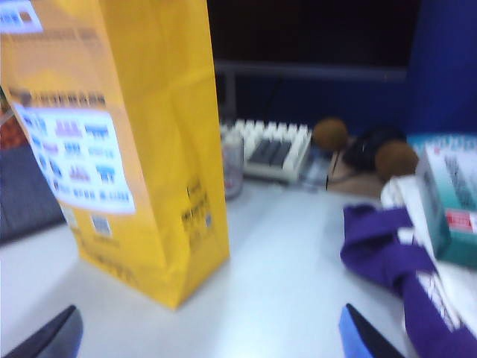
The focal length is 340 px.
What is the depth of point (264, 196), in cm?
52.2
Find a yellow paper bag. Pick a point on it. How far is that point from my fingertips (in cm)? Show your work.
Where the fingertips would meet: pixel (211, 310), depth ≈ 9.6 cm
Yellow paper bag: pixel (108, 85), depth ≈ 22.7 cm
Ahead = object depth − fingertip depth = 22.7 − 9.6 = 13.1 cm
Right of the fingertips ≈ -8.1 cm
Down from the fingertips ≈ -9.9 cm
Distance = √(ahead² + right² + down²) = √(13.1² + (-8.1)² + (-9.9)²) = 18.3 cm
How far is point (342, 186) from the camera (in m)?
0.514
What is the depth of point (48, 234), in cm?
44.9
